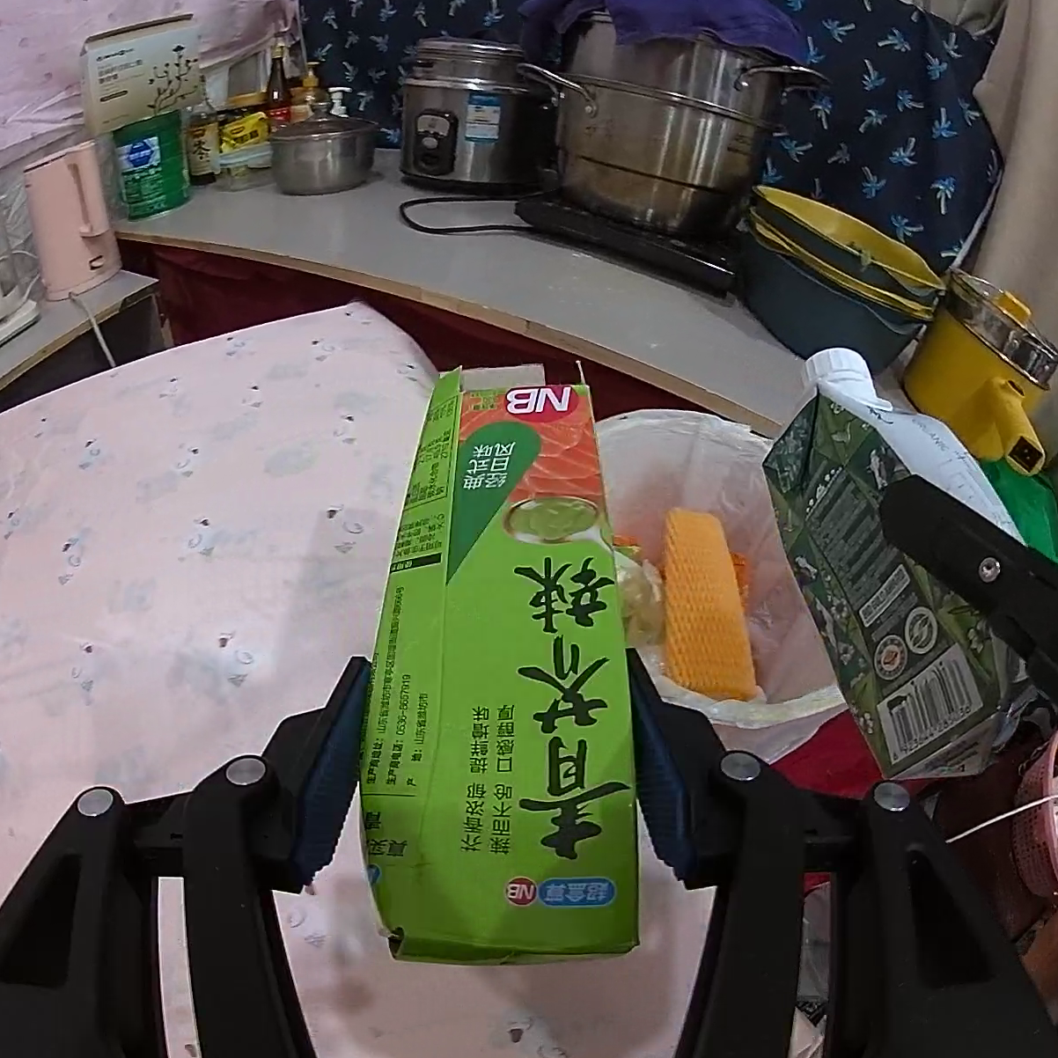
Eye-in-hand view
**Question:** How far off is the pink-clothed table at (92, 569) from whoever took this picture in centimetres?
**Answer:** 27.8

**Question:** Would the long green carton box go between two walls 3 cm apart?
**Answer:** No.

